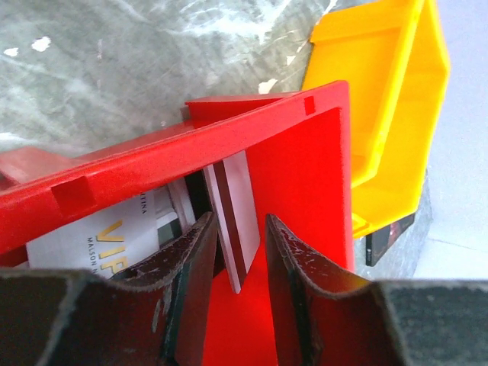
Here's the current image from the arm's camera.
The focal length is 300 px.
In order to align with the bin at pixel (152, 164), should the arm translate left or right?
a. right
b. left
b
